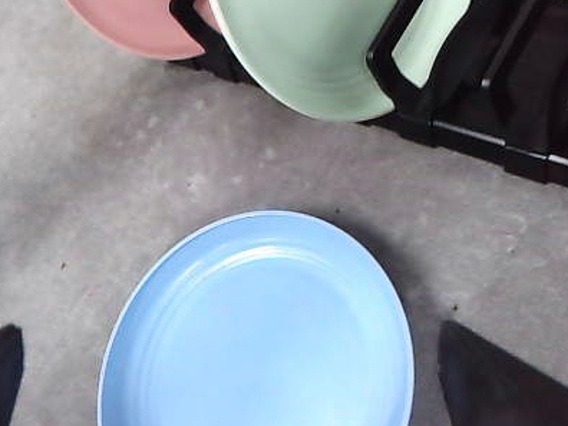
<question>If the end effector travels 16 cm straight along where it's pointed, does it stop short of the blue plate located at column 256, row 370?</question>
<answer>Yep</answer>
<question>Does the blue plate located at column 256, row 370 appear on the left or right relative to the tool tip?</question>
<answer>Right</answer>
